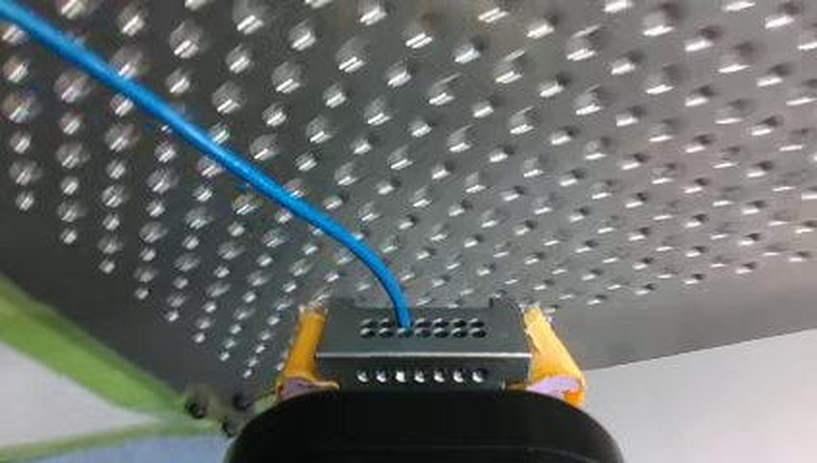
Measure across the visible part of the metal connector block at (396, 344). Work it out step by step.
True size ≈ 3.9 cm
Opposite edges: (320, 344), (527, 344)
Size in the image = 527 - 320 = 207 px
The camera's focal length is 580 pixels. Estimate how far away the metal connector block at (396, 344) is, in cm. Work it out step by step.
Distance = focal length × true size / size in the image = 580 × 3.9 / 207 = 10.9 cm
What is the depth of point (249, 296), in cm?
25.6
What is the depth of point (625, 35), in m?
0.16
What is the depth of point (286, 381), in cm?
11.0
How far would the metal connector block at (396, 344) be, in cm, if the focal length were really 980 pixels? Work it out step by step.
Distance = focal length × true size / size in the image = 980 × 3.9 / 207 = 18.5 cm
